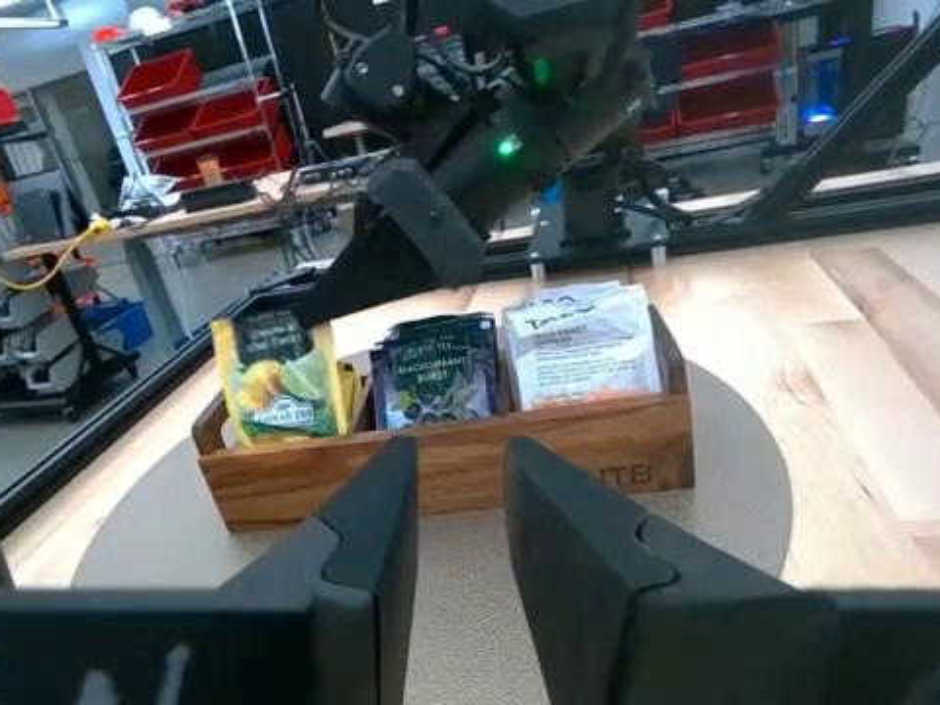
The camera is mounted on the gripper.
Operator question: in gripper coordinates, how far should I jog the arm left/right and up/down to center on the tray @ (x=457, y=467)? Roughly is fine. Move 0.01 m right and 0.10 m down.
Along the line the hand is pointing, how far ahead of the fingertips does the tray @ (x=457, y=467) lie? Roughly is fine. Around 0.17 m forward.
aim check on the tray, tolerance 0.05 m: no
